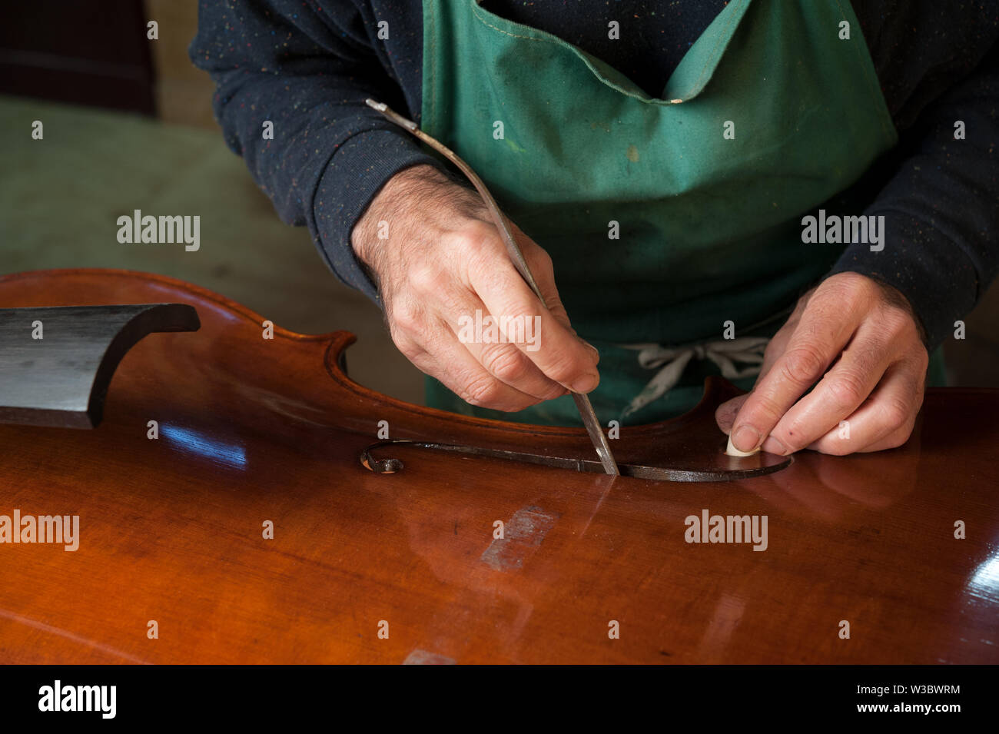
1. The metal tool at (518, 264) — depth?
roughly 63.1cm
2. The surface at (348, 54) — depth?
roughly 79.6cm
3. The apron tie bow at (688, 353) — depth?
roughly 81.7cm
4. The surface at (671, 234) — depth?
roughly 74.5cm
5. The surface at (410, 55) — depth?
roughly 75.9cm
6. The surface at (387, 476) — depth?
roughly 64.3cm
